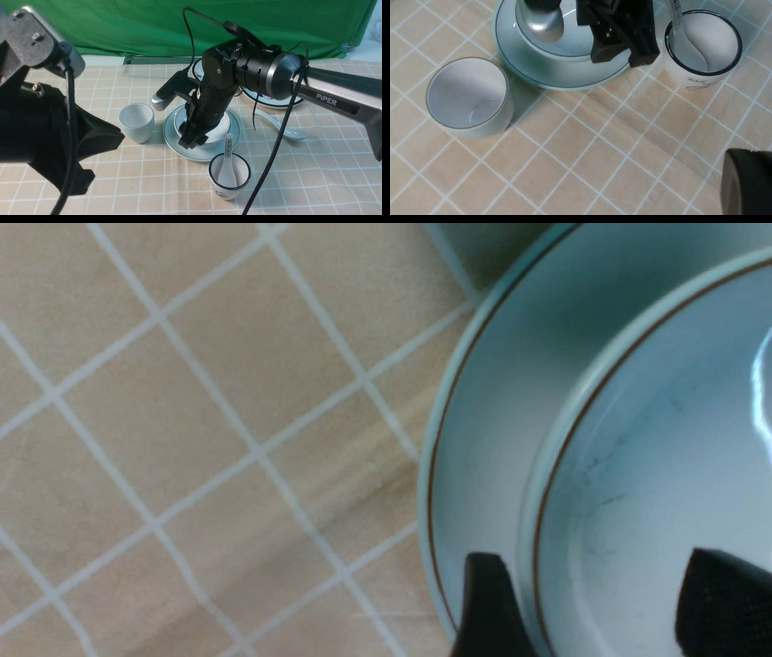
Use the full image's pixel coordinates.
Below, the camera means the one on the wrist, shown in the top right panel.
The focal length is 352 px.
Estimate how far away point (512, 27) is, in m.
0.42
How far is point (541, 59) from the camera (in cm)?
41.1
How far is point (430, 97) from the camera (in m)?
0.32
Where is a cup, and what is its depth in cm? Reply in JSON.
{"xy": [467, 97], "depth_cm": 37.2}
